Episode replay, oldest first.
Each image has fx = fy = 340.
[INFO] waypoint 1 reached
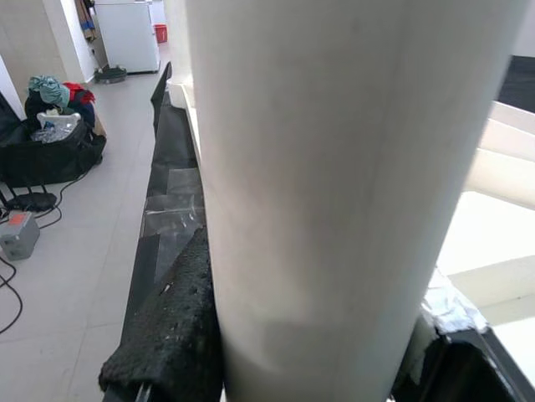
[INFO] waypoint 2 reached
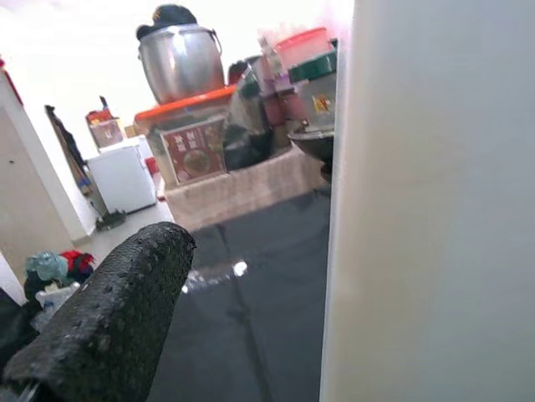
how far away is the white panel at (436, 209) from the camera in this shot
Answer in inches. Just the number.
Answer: 2.6
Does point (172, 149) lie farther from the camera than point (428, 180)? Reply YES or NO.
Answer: YES
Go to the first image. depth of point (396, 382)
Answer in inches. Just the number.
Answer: 2.7
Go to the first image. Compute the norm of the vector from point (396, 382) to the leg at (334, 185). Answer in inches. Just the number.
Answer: 1.8
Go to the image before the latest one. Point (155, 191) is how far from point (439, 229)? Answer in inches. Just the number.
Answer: 11.5
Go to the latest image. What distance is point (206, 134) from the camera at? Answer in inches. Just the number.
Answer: 46.1
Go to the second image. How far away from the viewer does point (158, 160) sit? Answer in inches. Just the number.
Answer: 45.9
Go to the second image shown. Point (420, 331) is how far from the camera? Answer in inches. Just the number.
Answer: 2.7
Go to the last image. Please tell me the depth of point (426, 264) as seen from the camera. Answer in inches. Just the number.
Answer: 2.7
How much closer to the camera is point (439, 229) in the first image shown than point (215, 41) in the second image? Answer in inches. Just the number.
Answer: 45.3
